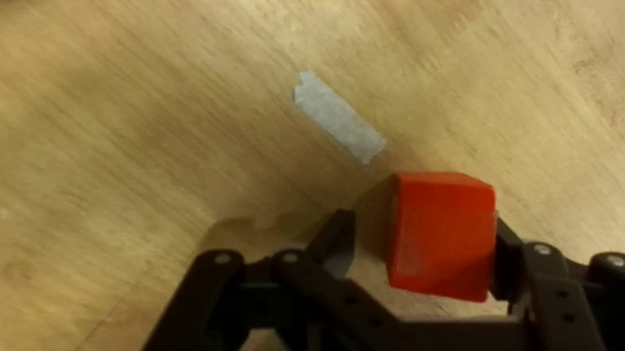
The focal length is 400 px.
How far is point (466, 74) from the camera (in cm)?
16.1
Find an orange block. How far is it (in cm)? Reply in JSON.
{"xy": [442, 237], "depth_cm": 14.0}
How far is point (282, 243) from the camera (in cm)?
15.8
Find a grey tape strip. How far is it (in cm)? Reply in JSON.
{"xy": [340, 117], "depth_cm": 15.3}
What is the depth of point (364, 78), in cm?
15.2
